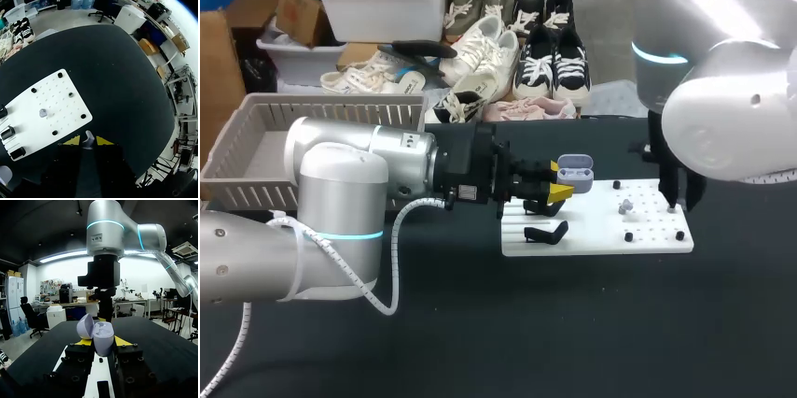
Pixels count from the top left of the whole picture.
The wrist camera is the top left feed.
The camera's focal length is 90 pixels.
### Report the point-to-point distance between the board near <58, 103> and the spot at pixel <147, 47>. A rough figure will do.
Around 207 cm, point to point.

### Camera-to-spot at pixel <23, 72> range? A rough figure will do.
Its depth is about 18 cm.

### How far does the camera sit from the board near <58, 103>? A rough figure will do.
Depth: 19 cm.

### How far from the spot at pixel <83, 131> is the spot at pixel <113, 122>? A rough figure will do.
Around 9 cm, point to point.

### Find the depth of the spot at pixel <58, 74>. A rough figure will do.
About 20 cm.

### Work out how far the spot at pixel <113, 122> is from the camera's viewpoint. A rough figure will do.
24 cm from the camera.

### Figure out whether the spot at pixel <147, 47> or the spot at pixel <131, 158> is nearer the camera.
The spot at pixel <131, 158> is nearer the lens.

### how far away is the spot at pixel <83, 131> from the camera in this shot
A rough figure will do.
Its depth is about 21 cm.

